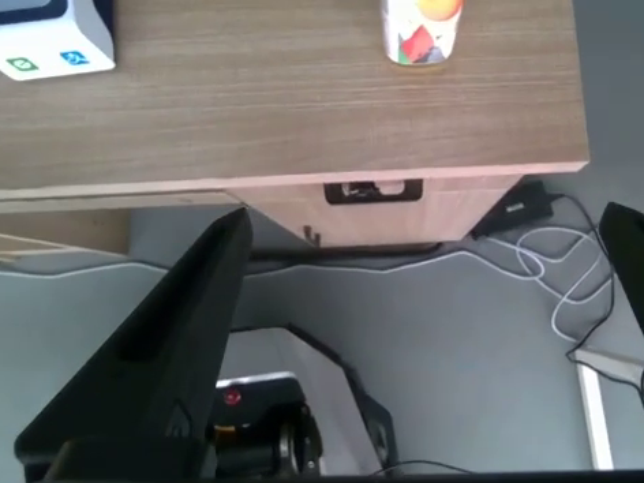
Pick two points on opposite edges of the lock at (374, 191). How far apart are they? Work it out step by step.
True span ≈ 10.4 cm
Edge pixels: (325, 194), (422, 190)
Span in the image = √((422 - 325)² + (194 - 190)²) = 97 px
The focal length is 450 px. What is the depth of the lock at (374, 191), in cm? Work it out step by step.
Depth = focal length × true span / span in the image = 450 × 10.4 / 97 = 48.2 cm
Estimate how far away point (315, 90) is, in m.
0.397
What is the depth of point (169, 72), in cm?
40.2
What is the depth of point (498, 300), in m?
1.074
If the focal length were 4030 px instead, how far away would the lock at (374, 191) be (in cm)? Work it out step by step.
Depth = focal length × true span / span in the image = 4030 × 10.4 / 97 = 432.1 cm
